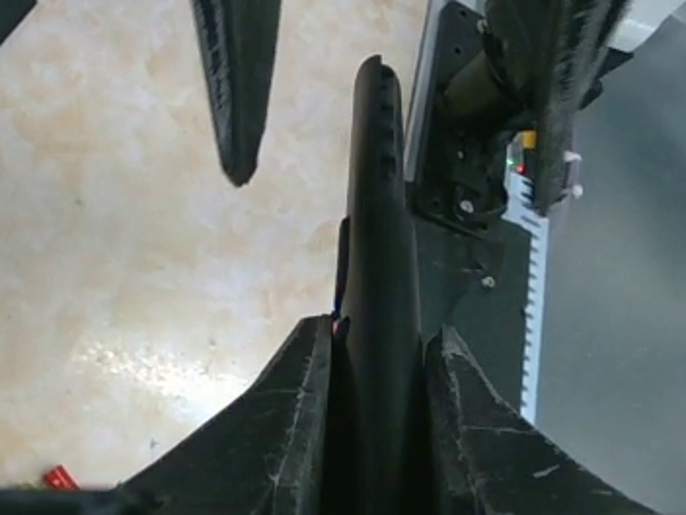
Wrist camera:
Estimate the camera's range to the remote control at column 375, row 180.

Maybe 15.8 centimeters.

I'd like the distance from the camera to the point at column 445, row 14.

It's 65.0 centimeters away.

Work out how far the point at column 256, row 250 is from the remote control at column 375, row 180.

Close to 35.0 centimeters.

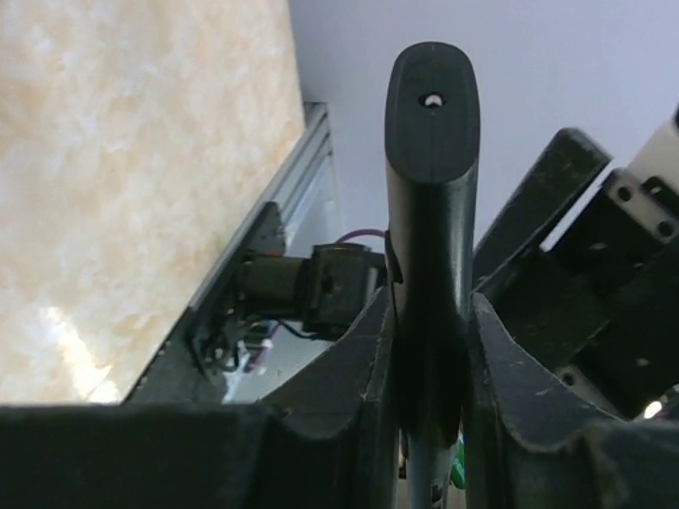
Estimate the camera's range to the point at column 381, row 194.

Maybe 84.9 centimeters.

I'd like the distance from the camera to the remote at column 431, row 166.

It's 8.4 centimeters away.

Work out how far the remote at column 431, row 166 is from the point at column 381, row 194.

Close to 77.1 centimeters.

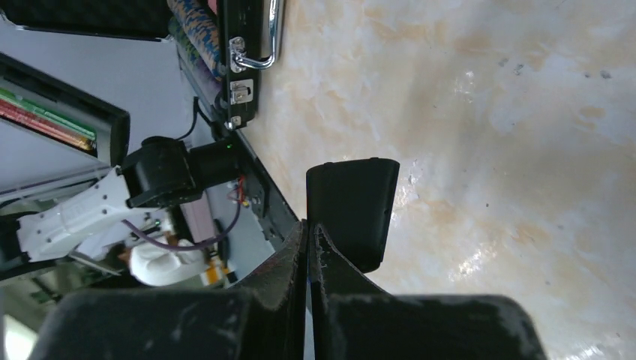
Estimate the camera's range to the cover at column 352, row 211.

Maybe 14.5 centimeters.

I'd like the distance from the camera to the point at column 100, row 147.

It's 13.3 centimeters away.

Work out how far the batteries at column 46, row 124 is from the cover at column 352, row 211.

Close to 13.0 centimeters.

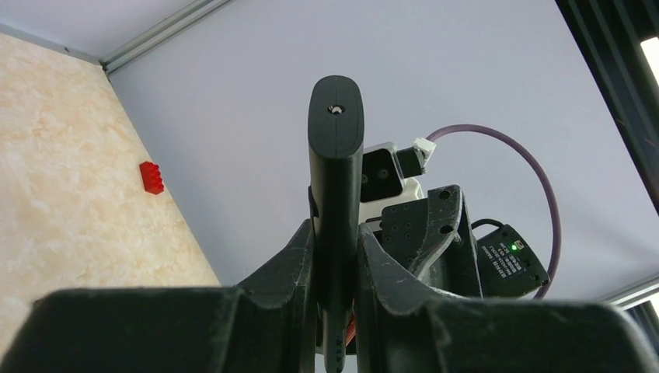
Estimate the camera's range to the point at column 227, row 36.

Maybe 77.0 centimeters.

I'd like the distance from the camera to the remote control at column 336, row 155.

It's 7.8 centimeters away.

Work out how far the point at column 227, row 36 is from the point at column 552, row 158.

Close to 78.7 centimeters.

